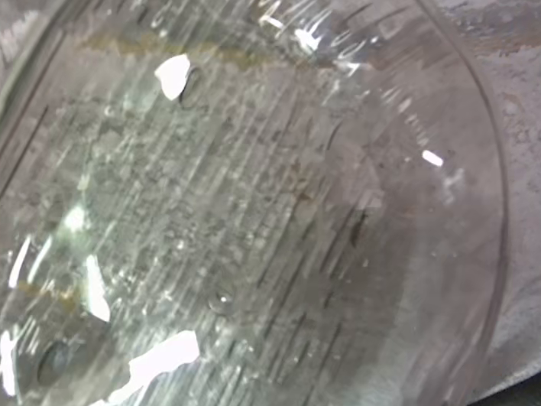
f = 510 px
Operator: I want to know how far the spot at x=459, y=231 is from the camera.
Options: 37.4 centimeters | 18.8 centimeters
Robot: 18.8 centimeters
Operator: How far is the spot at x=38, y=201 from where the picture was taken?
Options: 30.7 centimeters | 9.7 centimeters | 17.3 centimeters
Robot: 9.7 centimeters
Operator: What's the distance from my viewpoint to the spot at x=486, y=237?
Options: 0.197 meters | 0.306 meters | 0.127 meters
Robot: 0.197 meters
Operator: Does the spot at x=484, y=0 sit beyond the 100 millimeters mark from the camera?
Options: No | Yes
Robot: Yes
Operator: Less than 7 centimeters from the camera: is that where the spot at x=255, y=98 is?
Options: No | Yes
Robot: No
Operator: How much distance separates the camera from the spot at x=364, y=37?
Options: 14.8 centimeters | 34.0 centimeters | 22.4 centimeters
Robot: 14.8 centimeters
